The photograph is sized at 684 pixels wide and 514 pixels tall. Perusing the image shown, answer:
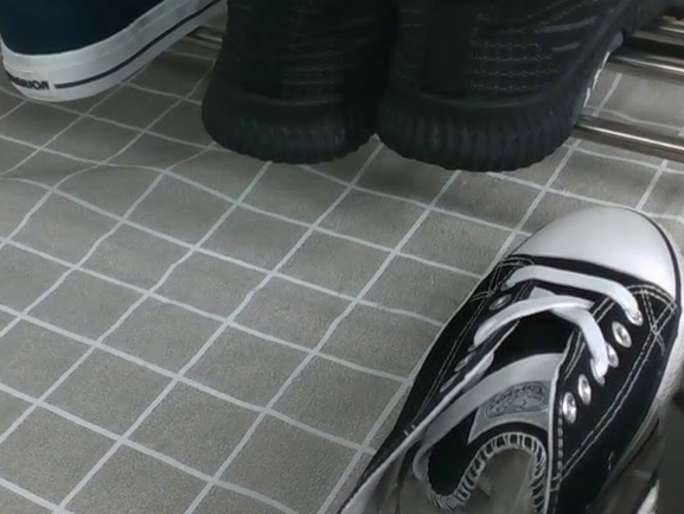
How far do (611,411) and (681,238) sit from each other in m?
0.174

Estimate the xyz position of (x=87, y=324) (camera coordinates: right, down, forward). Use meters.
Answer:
(-0.103, 0.027, 0.431)

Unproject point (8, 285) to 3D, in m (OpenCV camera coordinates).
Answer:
(-0.141, 0.012, 0.450)

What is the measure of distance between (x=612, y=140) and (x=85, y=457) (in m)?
0.293

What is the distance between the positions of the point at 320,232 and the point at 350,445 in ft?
0.392

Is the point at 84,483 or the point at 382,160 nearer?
the point at 84,483

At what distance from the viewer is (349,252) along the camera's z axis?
18.31 inches

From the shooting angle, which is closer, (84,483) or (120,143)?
(84,483)

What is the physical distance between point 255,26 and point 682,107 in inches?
9.81

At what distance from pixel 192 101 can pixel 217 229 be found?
0.122 metres

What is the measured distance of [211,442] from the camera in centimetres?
39.1

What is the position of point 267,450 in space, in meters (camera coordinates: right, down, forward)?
(-0.027, 0.069, 0.387)

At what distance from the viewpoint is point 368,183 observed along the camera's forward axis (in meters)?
0.505

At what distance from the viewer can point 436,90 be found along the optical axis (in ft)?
1.509

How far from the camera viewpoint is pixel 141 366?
415 millimetres

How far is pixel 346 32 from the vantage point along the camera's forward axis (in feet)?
1.511

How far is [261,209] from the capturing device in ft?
1.614

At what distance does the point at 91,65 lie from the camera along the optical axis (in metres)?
0.471

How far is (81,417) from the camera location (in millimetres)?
398

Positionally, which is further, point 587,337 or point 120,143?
point 120,143

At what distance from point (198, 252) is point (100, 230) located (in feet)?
0.162
